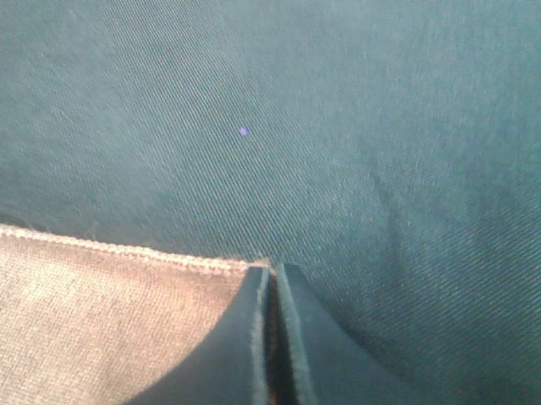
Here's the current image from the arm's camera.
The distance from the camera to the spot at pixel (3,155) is 18.2 centimeters.
